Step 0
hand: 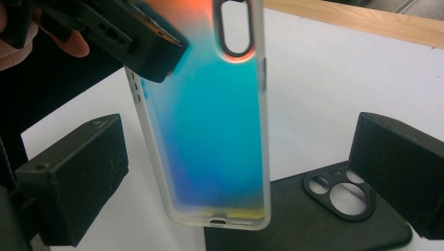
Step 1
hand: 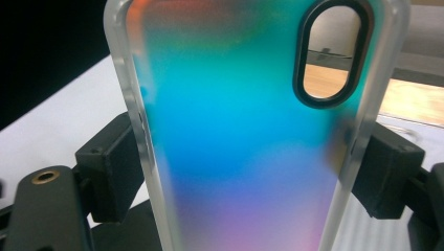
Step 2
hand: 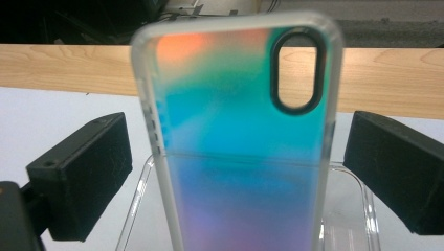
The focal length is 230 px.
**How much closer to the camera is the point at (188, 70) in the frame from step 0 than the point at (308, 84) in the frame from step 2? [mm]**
119 mm

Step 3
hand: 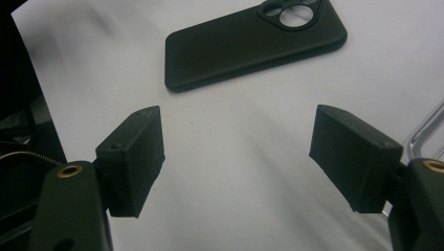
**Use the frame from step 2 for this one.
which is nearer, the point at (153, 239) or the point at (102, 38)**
the point at (153, 239)

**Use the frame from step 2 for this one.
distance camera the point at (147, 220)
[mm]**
171 mm

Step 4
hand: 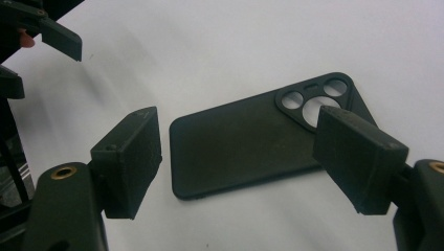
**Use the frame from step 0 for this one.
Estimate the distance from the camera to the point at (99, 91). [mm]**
414 mm

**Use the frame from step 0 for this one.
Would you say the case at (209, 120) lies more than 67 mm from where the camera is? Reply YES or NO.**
YES

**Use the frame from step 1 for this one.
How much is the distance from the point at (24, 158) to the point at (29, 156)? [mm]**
7 mm

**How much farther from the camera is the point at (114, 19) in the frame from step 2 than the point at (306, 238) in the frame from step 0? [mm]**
1105 mm

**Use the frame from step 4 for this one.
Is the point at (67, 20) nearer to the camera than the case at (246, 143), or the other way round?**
the case at (246, 143)

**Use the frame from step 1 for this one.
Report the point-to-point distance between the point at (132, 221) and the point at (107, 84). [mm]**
329 mm

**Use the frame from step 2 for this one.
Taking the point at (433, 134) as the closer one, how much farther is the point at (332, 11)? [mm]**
1078 mm

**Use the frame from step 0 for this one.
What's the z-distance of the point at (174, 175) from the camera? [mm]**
152 mm

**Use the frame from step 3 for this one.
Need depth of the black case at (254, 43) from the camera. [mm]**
204 mm

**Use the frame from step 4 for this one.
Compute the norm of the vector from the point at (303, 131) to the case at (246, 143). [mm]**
45 mm

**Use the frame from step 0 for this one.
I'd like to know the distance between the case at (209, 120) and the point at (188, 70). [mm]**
30 mm

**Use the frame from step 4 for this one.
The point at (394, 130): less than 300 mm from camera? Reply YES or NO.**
YES

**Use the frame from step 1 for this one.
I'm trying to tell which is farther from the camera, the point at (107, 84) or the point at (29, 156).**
the point at (107, 84)

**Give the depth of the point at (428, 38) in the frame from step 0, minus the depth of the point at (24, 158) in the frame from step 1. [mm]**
-52 mm

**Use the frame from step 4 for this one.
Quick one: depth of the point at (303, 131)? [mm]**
176 mm

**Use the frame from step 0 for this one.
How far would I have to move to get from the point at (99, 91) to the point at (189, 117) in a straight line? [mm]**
353 mm

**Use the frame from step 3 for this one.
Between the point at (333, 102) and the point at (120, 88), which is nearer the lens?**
the point at (333, 102)

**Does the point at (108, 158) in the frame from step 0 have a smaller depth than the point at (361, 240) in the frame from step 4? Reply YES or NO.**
YES

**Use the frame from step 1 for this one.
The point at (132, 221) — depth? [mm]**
275 mm

